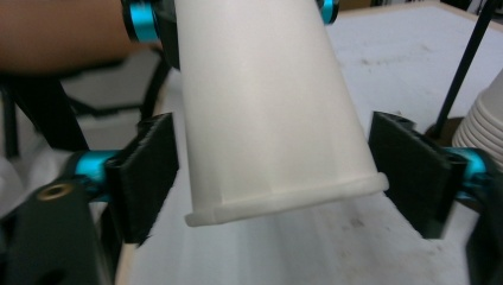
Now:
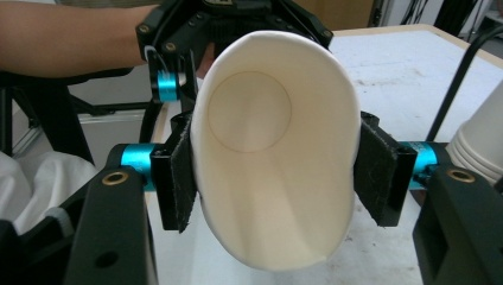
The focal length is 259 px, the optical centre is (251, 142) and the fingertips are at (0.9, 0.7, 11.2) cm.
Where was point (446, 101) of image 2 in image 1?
[459, 74]
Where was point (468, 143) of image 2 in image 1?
[489, 112]
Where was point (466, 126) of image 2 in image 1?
[485, 95]
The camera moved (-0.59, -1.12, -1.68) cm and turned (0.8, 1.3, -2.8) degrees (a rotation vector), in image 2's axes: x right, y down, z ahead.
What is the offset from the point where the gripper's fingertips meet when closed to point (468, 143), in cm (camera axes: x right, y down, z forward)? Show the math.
In image 1: (489, 112)
Lens distortion: small
With the camera's turn undone = (489, 112) rotated by (-0.8, -1.3, 2.8) degrees = (479, 127)
Shift in y = 127 − 143 = -16 px
Pixels from centre = 127 − 142 = -15 px
Depth = (focal length × move down − pixels from centre × move ahead) / shift = (259 × (-1.12) − (-15) × (-1.68)) / (-16) = (-290.08 − 25.2) / (-16) = -315.28 / (-16) = 19.7 cm
Right of the camera ≈ 16.7 cm
Down from the camera ≈ 0.1 cm
Offset = (right, down, depth) − fingertips = (16.7, 0.1, 19.7) − (0.9, 0.7, 11.2) = (15.8, -0.6, 8.5) cm
If I closed now, would that point be between the fingertips? no
